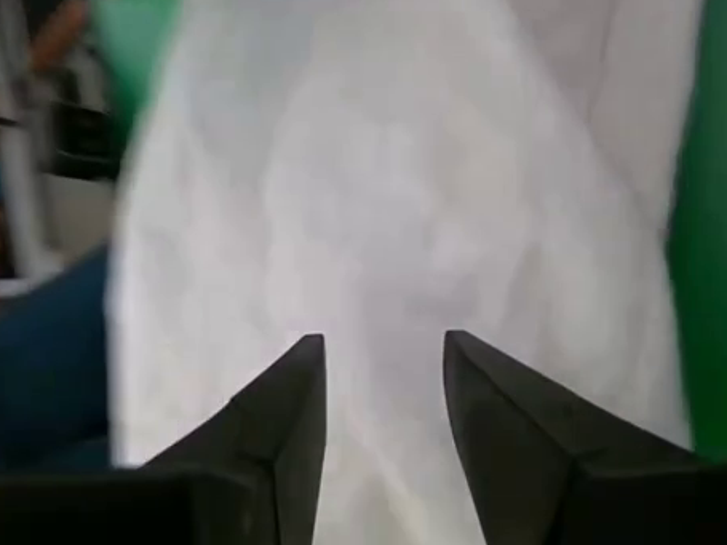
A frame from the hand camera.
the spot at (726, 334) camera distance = 18.0 cm
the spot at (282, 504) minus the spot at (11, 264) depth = -189.7 cm
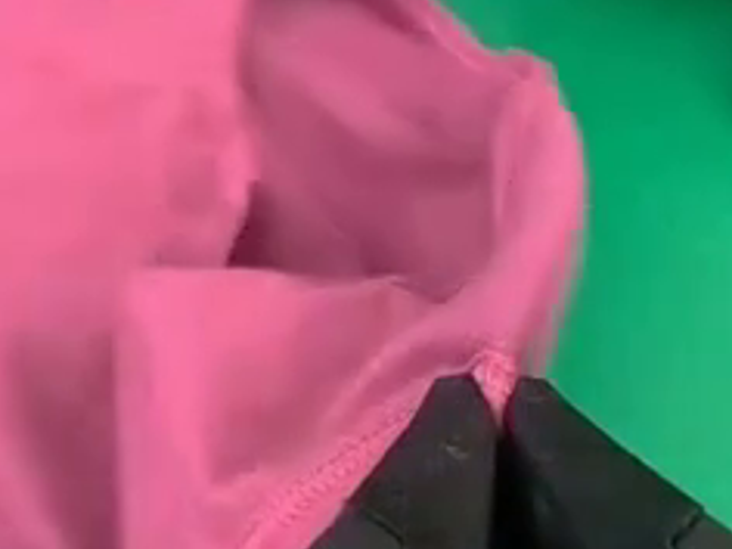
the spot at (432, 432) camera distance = 8.9 cm
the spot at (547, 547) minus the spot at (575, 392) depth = -16.5 cm
